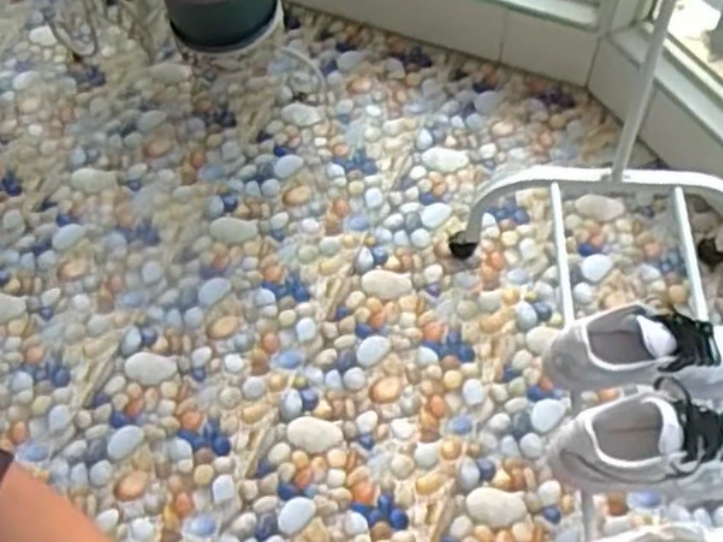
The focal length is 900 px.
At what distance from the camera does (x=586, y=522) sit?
130.9 centimetres

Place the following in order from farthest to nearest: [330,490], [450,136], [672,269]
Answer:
[450,136] > [672,269] > [330,490]

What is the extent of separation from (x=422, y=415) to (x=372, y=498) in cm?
15.4

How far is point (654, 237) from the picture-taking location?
5.150 ft

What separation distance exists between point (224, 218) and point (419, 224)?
35.5cm

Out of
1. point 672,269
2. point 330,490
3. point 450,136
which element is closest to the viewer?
point 330,490

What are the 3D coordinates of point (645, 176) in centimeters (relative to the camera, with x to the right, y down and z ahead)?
(42.9, -14.4, 137.2)

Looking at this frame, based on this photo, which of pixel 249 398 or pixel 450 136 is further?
pixel 450 136

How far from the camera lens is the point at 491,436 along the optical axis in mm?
1376

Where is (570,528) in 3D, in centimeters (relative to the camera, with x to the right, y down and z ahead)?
(29.9, 36.8, 130.4)

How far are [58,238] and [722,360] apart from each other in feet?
3.63

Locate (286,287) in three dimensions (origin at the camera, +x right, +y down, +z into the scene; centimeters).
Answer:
(-12.9, 2.8, 154.3)

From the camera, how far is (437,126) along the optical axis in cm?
171.1

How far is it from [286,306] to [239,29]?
1.657 feet

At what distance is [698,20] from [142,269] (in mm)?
1071

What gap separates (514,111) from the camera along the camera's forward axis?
1.72 metres

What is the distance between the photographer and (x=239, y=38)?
63.30 inches

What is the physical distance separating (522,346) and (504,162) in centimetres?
38.3

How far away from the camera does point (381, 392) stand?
1439mm

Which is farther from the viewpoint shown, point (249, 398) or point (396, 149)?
point (396, 149)

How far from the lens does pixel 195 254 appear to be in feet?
5.25

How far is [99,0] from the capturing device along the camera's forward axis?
1754 mm
